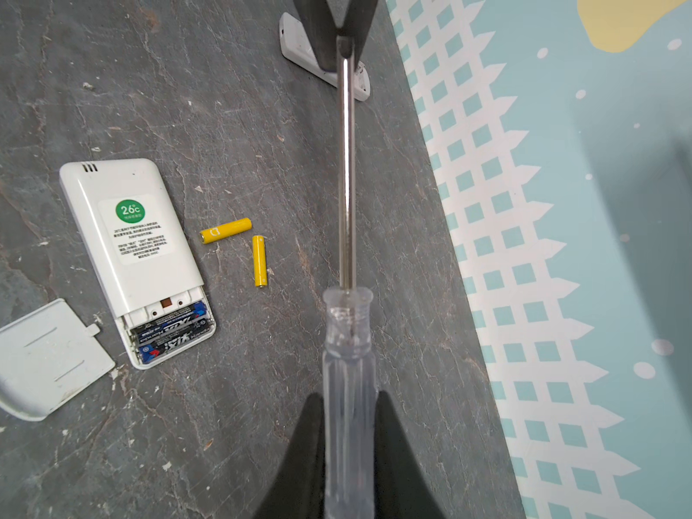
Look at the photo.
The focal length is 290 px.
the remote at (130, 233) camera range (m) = 0.191
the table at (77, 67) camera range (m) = 0.206
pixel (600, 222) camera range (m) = 0.414
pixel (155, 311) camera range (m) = 0.194
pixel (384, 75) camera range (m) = 0.510
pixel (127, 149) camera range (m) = 0.216
